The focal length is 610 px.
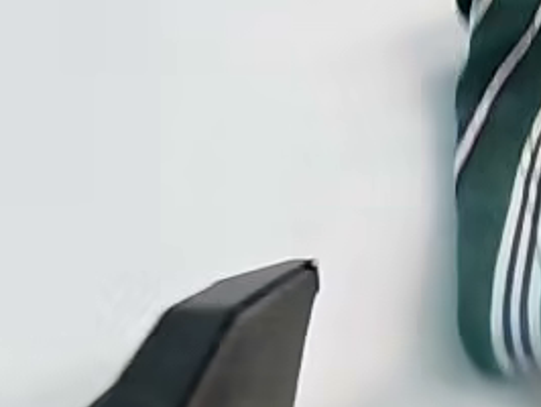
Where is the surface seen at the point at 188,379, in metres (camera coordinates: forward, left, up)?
(0.067, 0.008, -0.018)

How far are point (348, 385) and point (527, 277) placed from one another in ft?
0.15

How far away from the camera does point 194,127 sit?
0.500 feet

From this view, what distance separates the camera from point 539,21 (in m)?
0.15

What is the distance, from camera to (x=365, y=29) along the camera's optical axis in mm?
175

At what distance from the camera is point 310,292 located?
0.315 ft

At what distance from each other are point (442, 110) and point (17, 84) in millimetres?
100

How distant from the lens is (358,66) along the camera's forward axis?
168 mm

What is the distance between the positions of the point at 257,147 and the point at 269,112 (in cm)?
1.1

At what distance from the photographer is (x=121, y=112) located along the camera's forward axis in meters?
0.15

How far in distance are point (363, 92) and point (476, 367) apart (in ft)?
0.26

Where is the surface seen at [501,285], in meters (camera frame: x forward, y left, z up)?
(0.127, -0.050, -0.018)

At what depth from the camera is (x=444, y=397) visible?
0.412 feet

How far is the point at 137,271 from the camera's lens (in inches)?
5.31

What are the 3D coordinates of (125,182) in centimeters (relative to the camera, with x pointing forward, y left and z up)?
(14.4, 3.0, 0.4)

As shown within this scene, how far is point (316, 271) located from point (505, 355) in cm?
5.3

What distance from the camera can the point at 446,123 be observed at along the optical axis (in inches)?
6.40
